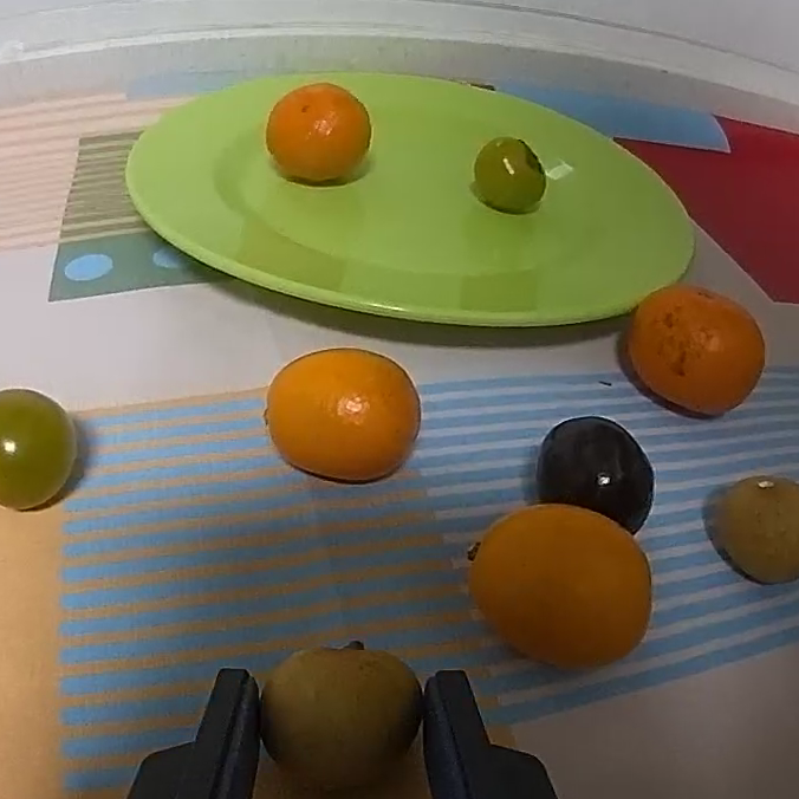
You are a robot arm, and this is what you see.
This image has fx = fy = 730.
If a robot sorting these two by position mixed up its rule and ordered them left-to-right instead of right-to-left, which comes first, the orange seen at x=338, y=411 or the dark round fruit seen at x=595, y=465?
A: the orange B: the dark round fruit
A

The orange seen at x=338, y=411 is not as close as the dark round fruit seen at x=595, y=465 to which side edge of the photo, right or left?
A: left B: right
B

